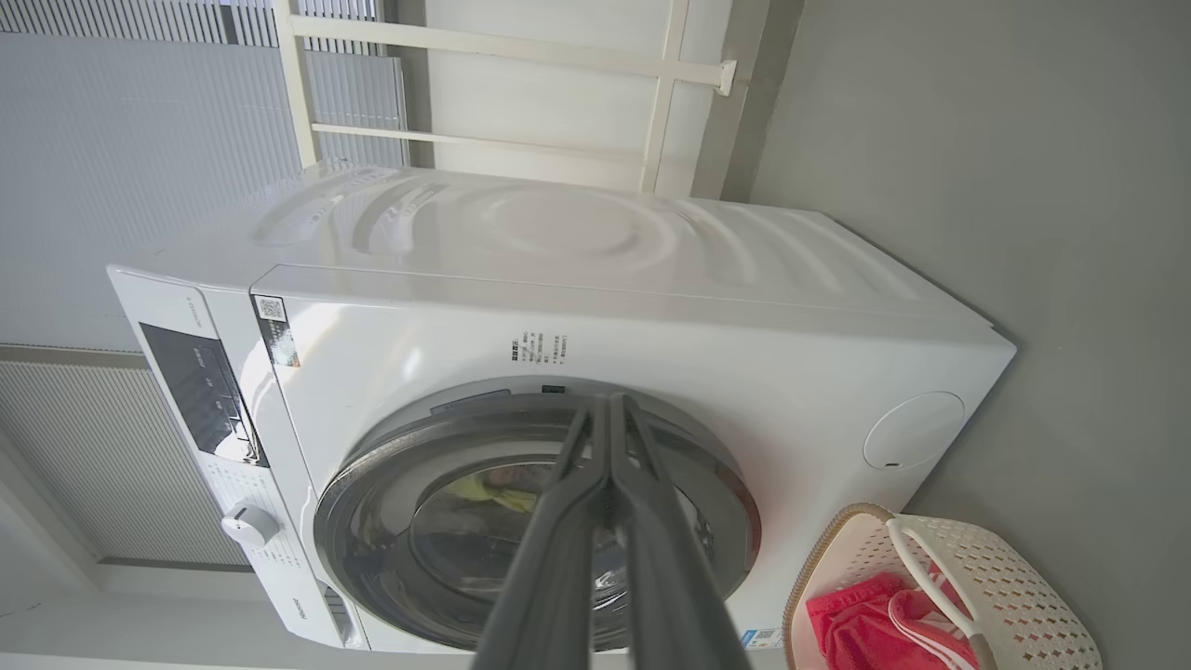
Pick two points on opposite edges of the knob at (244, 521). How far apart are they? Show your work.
Actual span ~ 5.1 cm
Edges: (231, 508), (266, 542)
Apparent span = sqrt((266 - 231)**2 + (542 - 508)**2) = 49 px
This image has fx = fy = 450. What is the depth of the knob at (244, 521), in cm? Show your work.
Depth = focal length * actual span / apparent span = 450 * 5.1 / 49 = 46.8 cm
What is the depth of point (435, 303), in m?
0.35
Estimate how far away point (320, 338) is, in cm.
35.7
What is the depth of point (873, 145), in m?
0.61
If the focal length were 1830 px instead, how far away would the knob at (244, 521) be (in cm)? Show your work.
Depth = focal length * actual span / apparent span = 1830 * 5.1 / 49 = 190.5 cm
